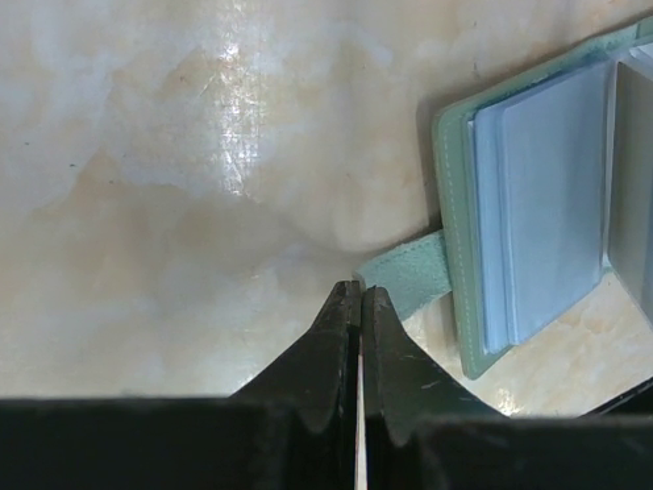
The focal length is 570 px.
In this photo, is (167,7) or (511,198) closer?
(167,7)

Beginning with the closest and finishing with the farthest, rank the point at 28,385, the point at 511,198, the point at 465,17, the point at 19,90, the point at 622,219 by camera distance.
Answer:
the point at 19,90 → the point at 28,385 → the point at 465,17 → the point at 511,198 → the point at 622,219

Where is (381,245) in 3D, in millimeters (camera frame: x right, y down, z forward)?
(17, 0, 178)

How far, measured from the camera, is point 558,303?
0.222m

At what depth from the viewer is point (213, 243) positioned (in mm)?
148

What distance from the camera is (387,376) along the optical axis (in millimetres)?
86

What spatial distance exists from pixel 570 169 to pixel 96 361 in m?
0.164

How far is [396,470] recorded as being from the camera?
1.81 inches

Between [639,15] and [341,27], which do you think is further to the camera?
[639,15]

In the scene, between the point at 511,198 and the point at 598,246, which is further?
the point at 598,246

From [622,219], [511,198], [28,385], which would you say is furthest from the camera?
[622,219]

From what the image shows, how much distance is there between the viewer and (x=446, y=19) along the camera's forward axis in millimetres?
160

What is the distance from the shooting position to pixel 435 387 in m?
0.081

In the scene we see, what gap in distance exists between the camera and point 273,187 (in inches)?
5.95

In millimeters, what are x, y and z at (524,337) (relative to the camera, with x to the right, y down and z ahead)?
(76, 36, 216)

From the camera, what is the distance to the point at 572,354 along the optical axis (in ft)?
0.876

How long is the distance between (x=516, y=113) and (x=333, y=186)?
0.065 meters

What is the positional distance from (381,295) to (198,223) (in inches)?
1.93

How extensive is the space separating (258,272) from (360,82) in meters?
0.059

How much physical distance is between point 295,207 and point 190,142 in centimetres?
3.5

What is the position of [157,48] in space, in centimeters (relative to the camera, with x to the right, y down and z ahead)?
(-3.7, -4.3, 12.4)

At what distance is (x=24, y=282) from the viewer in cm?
12.8
